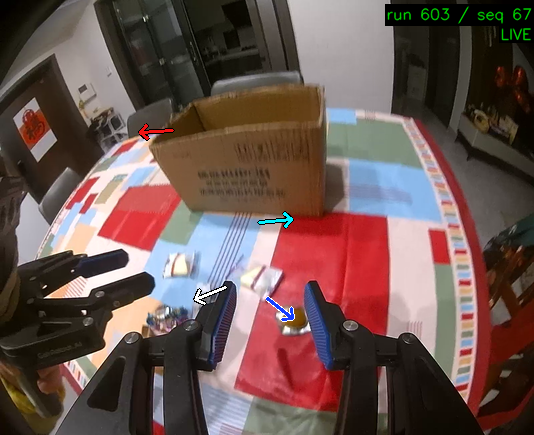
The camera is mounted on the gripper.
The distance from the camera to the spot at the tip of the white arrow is 10 inches.
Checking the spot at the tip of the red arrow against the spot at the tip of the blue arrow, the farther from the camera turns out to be the spot at the tip of the red arrow.
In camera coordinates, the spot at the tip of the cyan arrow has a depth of 12 inches.
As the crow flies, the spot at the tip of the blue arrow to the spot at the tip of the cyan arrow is 6 inches.
